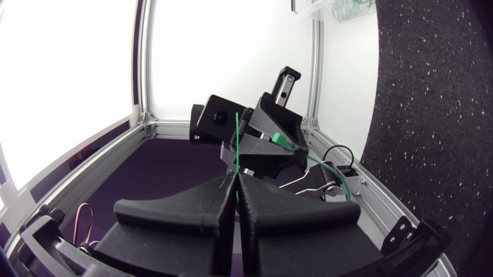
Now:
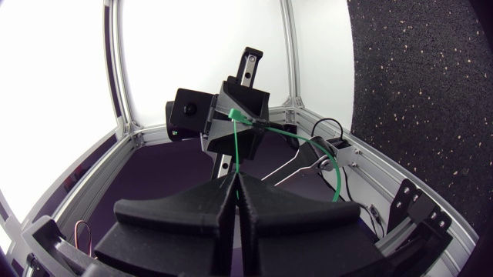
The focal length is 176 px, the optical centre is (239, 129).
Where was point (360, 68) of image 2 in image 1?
[380, 101]
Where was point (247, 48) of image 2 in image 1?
[287, 68]
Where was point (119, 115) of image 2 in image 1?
[136, 103]
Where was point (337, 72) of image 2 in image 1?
[357, 101]
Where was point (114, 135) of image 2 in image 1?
[128, 121]
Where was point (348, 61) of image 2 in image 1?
[370, 93]
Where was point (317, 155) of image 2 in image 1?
[325, 180]
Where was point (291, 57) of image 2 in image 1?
[315, 77]
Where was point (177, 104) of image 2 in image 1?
[208, 110]
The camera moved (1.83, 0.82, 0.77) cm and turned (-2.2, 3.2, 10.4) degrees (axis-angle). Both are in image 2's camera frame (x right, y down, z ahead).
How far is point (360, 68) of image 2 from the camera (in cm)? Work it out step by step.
In image 1: (380, 101)
Lens distortion: too large to triangulate
Depth ≈ 33.6 cm
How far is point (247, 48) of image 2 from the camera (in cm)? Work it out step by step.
In image 1: (287, 68)
Lens distortion: too large to triangulate
Depth ≈ 17.6 cm
